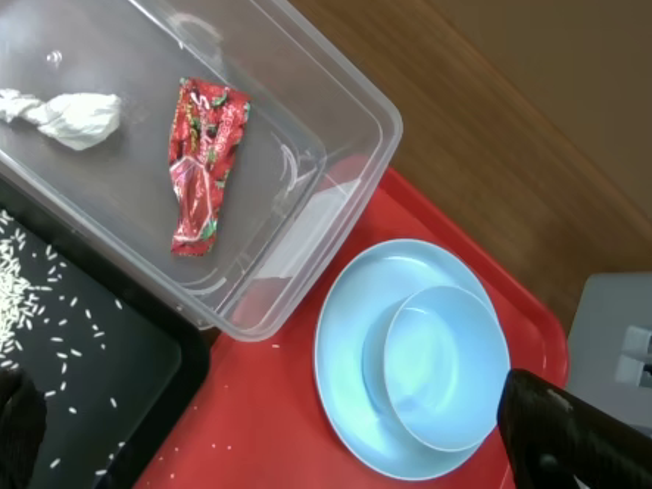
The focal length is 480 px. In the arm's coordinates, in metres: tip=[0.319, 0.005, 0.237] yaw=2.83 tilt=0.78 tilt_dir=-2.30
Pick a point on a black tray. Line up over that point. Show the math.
Black tray: pixel (147, 370)
Where the gripper would land: (131, 357)
Gap right in the image ≈ 0.011 m
Gap up in the image ≈ -0.008 m
Image right, in the arm's axes = (cos(yaw), sin(yaw)) = (cos(2.83), sin(2.83)) = (-0.952, 0.307)
Image up, in the arm's axes = (-sin(yaw), cos(yaw)) = (-0.307, -0.952)
Move = gap right · image right + gap up · image up = 0.011 · (-0.952, 0.307) + (-0.008) · (-0.307, -0.952) = (-0.008, 0.011) m
Target = tip + move = (0.319, 0.005) + (-0.008, 0.011) = (0.311, 0.016) m
Distance to move = √((-0.008)² + 0.011²) = 0.014 m
Already lined up (within 0.02 m)? 0.014 < 0.02, so yes
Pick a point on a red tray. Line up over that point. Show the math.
Red tray: pixel (252, 438)
Where the gripper would land: (131, 357)
Gap right in the image ≈ 0.087 m
Gap up in the image ≈ -0.055 m
Image right, in the arm's axes = (cos(yaw), sin(yaw)) = (cos(2.83), sin(2.83)) = (-0.952, 0.307)
Image up, in the arm's axes = (-sin(yaw), cos(yaw)) = (-0.307, -0.952)
Move = gap right · image right + gap up · image up = 0.087 · (-0.952, 0.307) + (-0.055) · (-0.307, -0.952) = (-0.066, 0.079) m
Target = tip + move = (0.319, 0.005) + (-0.066, 0.079) = (0.253, 0.084) m
Distance to move = √((-0.066)² + 0.079²) = 0.103 m
Already lined up (within 0.02 m)? 0.103 ≥ 0.02, so no
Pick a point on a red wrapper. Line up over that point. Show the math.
Red wrapper: pixel (214, 106)
Where the gripper would land: (131, 357)
Gap right in the image ≈ 0.045 m
Gap up in the image ≈ 0.185 m
Image right, in the arm's axes = (cos(yaw), sin(yaw)) = (cos(2.83), sin(2.83)) = (-0.952, 0.307)
Image up, in the arm's axes = (-sin(yaw), cos(yaw)) = (-0.307, -0.952)
Move = gap right · image right + gap up · image up = 0.045 · (-0.952, 0.307) + 0.185 · (-0.307, -0.952) = (-0.100, -0.162) m
Target = tip + move = (0.319, 0.005) + (-0.100, -0.162) = (0.219, -0.157) m
Distance to move = √((-0.100)² + (-0.162)²) = 0.190 m
Already lined up (within 0.02 m)? 0.190 ≥ 0.02, so no
